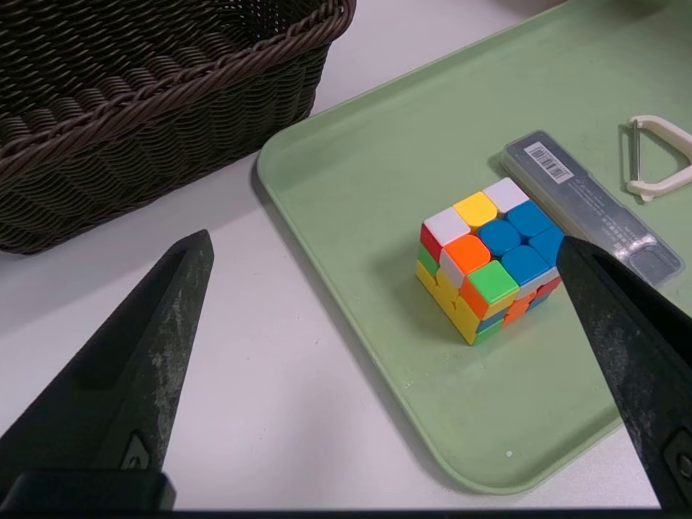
Q1. Depth estimate for the surface at x=40, y=188, please. In m, please.
A1. About 0.250 m from the camera.

Q2. Where along the depth axis is the surface at x=205, y=485, counting from the camera in m?
A2. Looks like 0.233 m.

Q3. is the surface at x=560, y=347 further away than 0.43 m from cam
Return a boolean.
A3. false

Q4. Which sits in front relative to the camera, the surface at x=76, y=306 or the surface at x=435, y=241?
A4. The surface at x=435, y=241 is closer to the camera.

Q5. Between the surface at x=435, y=172 and the surface at x=40, y=188, how far is it in m?
A5. approx 0.238 m

Q6. Which has the larger distance to the camera, the surface at x=477, y=243 or the surface at x=435, y=172?
A6. The surface at x=435, y=172 is deeper.

Q7. For the log: distance between the surface at x=205, y=485 and the surface at x=560, y=347 in m?
A7. Around 0.201 m.

